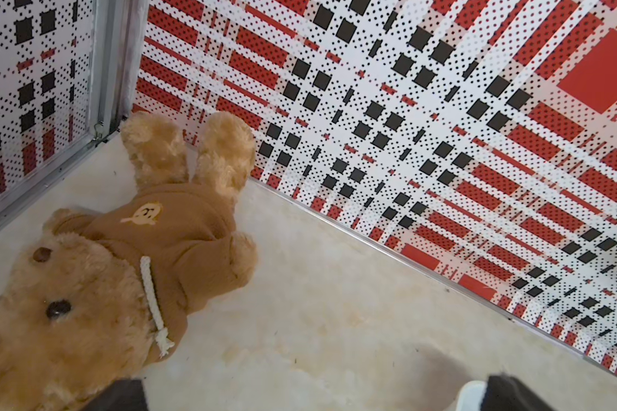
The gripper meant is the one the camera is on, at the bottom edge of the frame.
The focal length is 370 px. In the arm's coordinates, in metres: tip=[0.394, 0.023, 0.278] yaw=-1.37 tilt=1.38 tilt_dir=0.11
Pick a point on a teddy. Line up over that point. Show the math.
Teddy: pixel (108, 284)
Where the gripper would land: below the picture
Error right in the picture ≈ -0.082 m
Error up in the picture ≈ 0.121 m
Picture right, in the arm's axes = (cos(yaw), sin(yaw)) = (cos(-1.37), sin(-1.37)) = (0.199, -0.980)
Picture up, in the arm's axes = (-sin(yaw), cos(yaw)) = (0.980, 0.199)
Move = error right · picture right + error up · picture up = -0.082 · (0.199, -0.980) + 0.121 · (0.980, 0.199) = (0.102, 0.104) m
New position = tip + move = (0.394, 0.023) + (0.102, 0.104) = (0.496, 0.127) m
Distance to move = √(0.102² + 0.104²) = 0.146 m
Lined up already (within 0.02 m)? 0.146 ≥ 0.02, so no
